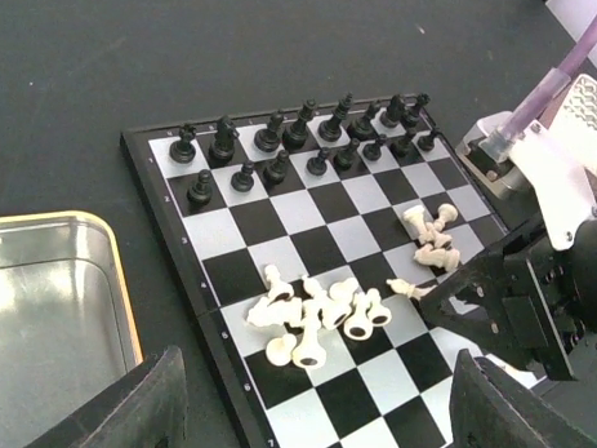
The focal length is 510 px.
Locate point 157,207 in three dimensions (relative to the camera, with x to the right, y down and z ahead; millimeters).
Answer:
(-89, -11, 323)

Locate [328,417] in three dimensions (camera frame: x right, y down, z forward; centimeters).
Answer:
(1.7, 10.9, 28.7)

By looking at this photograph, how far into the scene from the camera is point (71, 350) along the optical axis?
10.76 inches

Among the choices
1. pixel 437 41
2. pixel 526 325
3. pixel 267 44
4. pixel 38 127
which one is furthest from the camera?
pixel 437 41

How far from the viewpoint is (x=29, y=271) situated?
0.285 meters

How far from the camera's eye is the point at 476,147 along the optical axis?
25.6 cm

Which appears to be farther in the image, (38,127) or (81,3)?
(81,3)

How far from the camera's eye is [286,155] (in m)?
0.351

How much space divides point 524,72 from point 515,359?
0.477 meters

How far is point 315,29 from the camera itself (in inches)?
20.12

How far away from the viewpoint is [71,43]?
39.0cm

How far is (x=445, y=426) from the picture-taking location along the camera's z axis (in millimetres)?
308

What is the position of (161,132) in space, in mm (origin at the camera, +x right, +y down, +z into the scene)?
(-95, -64, 354)

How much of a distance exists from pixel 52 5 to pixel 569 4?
30.36 inches

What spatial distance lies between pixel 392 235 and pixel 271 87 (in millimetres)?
171

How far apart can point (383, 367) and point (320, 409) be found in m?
0.051

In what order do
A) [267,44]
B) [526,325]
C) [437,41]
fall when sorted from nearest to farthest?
1. [526,325]
2. [267,44]
3. [437,41]

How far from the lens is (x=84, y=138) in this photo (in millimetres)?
348

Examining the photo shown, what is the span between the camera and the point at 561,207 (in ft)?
0.796

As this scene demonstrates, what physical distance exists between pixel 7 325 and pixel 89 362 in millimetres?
46

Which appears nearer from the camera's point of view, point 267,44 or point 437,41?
point 267,44

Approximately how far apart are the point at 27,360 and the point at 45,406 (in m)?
0.026

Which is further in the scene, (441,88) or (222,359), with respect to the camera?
(441,88)
